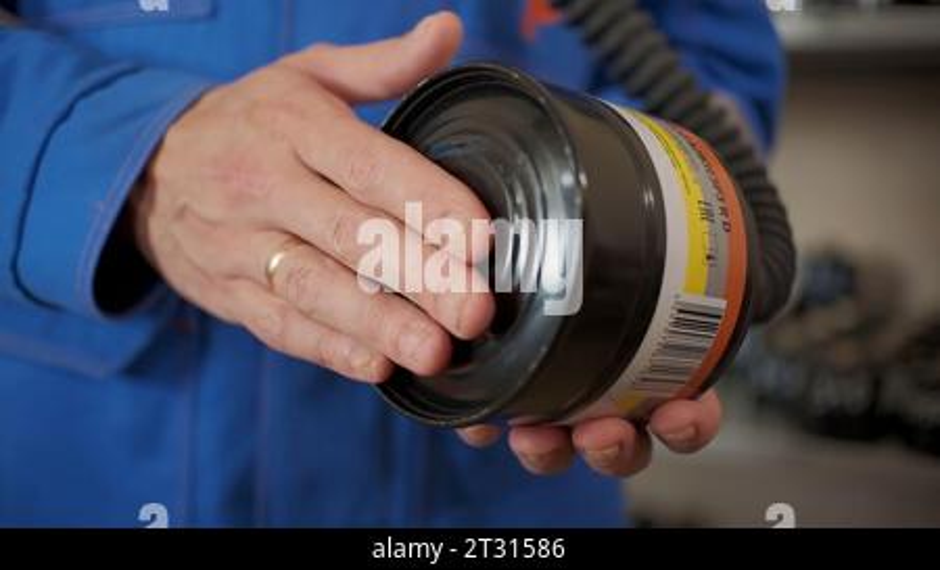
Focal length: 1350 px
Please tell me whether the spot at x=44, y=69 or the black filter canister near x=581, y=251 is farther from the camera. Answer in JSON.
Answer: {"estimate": "spot at x=44, y=69"}
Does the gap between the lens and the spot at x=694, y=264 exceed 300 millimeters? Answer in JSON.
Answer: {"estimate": true}
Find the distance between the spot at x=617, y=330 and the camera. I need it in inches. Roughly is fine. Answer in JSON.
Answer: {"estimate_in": 15}
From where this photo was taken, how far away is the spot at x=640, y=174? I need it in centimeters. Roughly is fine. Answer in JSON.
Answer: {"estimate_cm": 40}
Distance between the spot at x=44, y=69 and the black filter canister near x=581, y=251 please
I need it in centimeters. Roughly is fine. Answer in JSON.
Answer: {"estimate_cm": 22}
